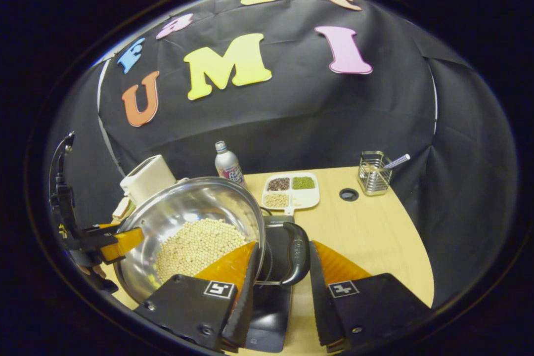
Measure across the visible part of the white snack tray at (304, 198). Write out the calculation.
True size ≈ 16.4 cm
Opposite edges: (261, 196), (319, 192)
Size in the image = √((319 − 261)² + (196 − 192)²) = 58 px
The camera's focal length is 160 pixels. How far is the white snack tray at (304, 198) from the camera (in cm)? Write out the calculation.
Depth = focal length × true size ÷ size in the image = 160 × 16.4 ÷ 58 = 45.2 cm
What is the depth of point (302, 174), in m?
0.519
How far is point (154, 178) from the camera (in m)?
0.485
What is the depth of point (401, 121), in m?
0.475
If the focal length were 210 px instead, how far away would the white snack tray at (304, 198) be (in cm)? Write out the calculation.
Depth = focal length × true size ÷ size in the image = 210 × 16.4 ÷ 58 = 59.4 cm
